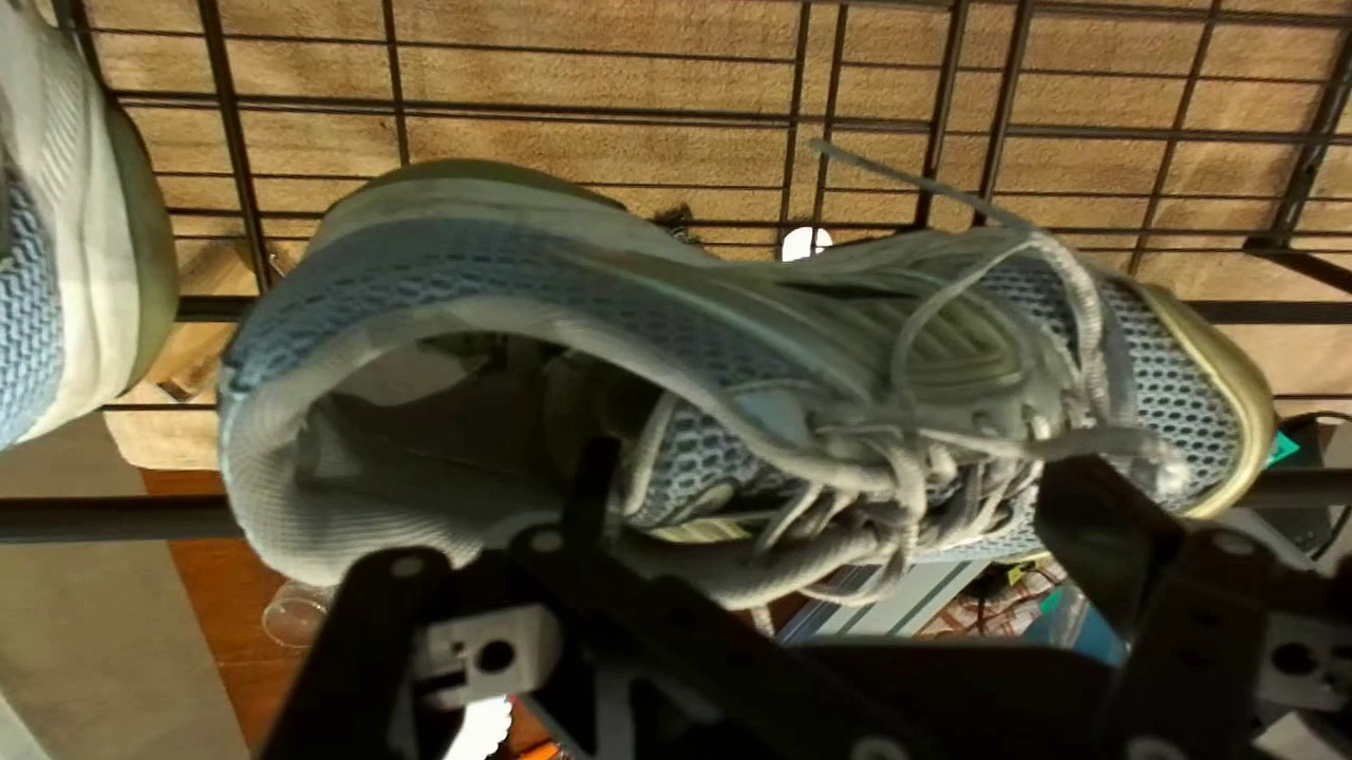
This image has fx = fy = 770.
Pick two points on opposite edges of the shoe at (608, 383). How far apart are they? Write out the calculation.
True size ≈ 24.1 cm
Edges: (222, 381), (1268, 389)
Size in pixels = √((1268 − 222)² + (389 − 381)²) = 1046 px
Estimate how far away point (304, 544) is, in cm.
13.9
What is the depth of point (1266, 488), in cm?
28.2
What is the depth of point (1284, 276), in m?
0.60
